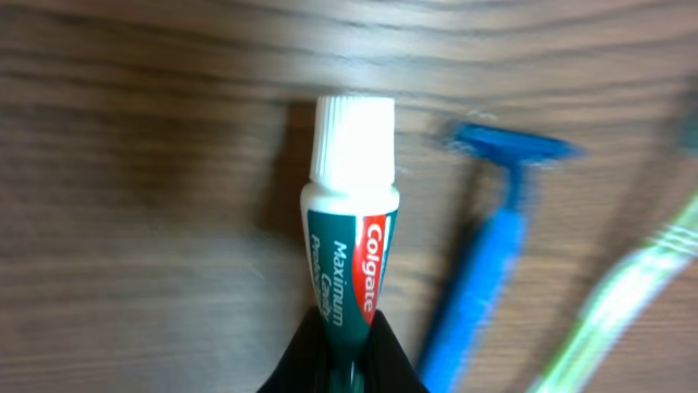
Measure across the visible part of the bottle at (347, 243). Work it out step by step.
Real span ≈ 1.7 cm
Edges: (305, 243), (389, 243)
Apparent span = 389 - 305 = 84 px
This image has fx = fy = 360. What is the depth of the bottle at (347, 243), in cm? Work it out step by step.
Distance from the camera = focal length · real span / apparent span = 360 · 1.7 / 84 = 7.3 cm
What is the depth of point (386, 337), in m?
0.075
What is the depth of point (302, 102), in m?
0.098
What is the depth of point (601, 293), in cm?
15.4
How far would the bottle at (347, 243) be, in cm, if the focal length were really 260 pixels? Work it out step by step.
Distance from the camera = focal length · real span / apparent span = 260 · 1.7 / 84 = 5.3 cm
